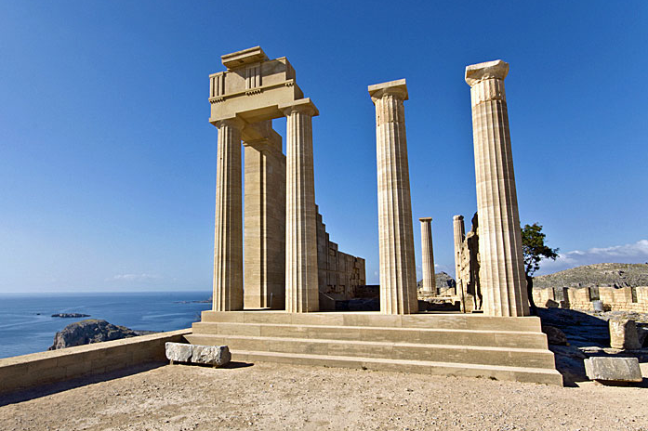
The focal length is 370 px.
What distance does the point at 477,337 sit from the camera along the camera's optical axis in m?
9.66

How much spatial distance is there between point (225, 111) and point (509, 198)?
11.2 metres

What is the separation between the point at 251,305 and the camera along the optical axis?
15.9 meters

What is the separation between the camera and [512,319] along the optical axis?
9.65 m

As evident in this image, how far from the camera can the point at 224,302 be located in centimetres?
1384

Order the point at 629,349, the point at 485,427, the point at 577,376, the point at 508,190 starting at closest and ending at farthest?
the point at 485,427 → the point at 577,376 → the point at 508,190 → the point at 629,349

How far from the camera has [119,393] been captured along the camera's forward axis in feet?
26.6

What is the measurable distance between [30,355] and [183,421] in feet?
20.4

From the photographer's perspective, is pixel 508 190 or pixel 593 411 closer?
pixel 593 411

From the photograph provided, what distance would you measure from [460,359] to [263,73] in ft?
40.7

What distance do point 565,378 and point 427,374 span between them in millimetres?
3226

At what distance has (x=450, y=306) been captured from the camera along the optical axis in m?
17.3

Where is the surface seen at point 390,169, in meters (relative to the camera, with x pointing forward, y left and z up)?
(12.30, -2.26, 1.56)

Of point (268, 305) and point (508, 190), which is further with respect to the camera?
point (268, 305)

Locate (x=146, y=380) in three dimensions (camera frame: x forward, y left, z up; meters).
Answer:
(9.19, 4.38, -4.06)

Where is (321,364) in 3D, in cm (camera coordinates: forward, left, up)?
(1049, 8, -424)

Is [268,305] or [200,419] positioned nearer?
[200,419]

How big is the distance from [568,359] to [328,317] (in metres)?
7.02

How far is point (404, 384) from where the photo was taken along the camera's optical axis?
8.38m

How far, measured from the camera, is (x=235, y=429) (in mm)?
5879

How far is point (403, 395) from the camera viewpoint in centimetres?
753

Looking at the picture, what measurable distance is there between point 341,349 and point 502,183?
6758 mm

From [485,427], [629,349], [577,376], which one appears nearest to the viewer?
[485,427]
